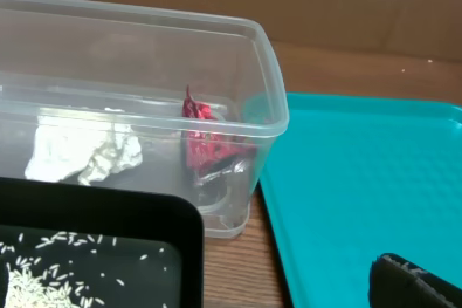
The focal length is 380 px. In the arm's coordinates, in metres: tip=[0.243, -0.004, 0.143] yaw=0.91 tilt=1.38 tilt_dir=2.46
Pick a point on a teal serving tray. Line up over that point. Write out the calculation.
Teal serving tray: pixel (398, 176)
Going straight down, the gripper lands: below the image
Offset right in the image ≈ 0.223 m
Offset up in the image ≈ 0.216 m
Image right, in the arm's axes = (cos(yaw), sin(yaw)) = (cos(0.91), sin(0.91)) = (0.614, 0.790)
Image up, in the arm's axes = (-sin(yaw), cos(yaw)) = (-0.790, 0.614)
Move = offset right × image right + offset up × image up = 0.223 × (0.614, 0.790) + 0.216 × (-0.790, 0.614) = (-0.034, 0.309) m
Goal = tip + move = (0.243, -0.004) + (-0.034, 0.309) = (0.209, 0.305) m
Length of the move = √((-0.034)² + 0.309²) = 0.311 m
Lined up already (within 0.02 m)? 0.311 ≥ 0.02, so no
